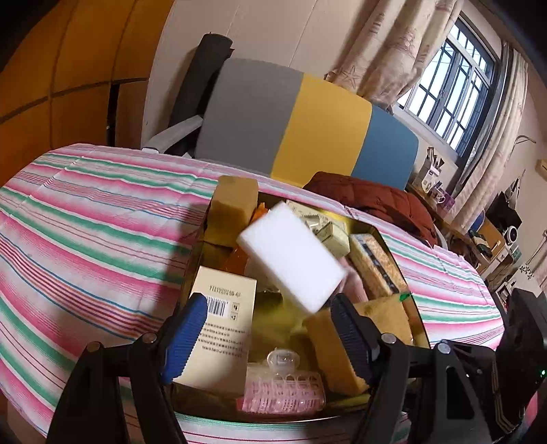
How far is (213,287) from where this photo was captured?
0.514ft

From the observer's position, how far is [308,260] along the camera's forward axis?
17.7cm

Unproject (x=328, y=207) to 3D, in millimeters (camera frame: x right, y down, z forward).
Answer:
(129, -68, 443)

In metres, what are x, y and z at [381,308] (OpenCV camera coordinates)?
(0.085, 0.053, 0.137)

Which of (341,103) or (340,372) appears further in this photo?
(341,103)

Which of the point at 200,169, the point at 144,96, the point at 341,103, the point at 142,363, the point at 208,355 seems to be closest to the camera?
the point at 142,363

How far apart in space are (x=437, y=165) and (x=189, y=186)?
5.012 feet

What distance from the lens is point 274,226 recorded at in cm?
18.2

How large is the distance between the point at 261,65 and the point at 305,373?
1075 millimetres

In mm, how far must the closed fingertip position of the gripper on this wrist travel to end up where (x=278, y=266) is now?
40

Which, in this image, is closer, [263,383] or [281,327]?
[263,383]

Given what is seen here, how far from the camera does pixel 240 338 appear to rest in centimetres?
13.3

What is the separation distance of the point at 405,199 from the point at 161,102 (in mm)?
1366

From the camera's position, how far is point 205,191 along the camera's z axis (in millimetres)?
351

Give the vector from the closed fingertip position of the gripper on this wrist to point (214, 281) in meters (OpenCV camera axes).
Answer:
(-0.043, -0.001, 0.030)

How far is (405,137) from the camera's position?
2.879 feet

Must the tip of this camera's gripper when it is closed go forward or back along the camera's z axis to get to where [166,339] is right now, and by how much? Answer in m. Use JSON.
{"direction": "back", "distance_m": 0.061}

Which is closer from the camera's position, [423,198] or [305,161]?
[305,161]

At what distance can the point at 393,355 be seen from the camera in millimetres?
61

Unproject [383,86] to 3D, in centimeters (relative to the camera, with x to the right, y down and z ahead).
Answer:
(60.6, -80.9, 77.0)

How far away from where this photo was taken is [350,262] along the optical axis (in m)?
0.230

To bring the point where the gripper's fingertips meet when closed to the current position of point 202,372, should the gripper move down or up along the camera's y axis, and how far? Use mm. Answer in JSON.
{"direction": "down", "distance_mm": 49}

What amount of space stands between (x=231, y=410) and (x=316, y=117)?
39.66 inches

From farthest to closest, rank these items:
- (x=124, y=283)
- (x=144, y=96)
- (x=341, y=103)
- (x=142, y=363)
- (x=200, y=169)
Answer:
1. (x=144, y=96)
2. (x=341, y=103)
3. (x=200, y=169)
4. (x=124, y=283)
5. (x=142, y=363)

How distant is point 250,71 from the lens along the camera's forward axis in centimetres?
72.9

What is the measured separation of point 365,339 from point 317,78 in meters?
1.069

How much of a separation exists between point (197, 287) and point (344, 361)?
0.402 ft
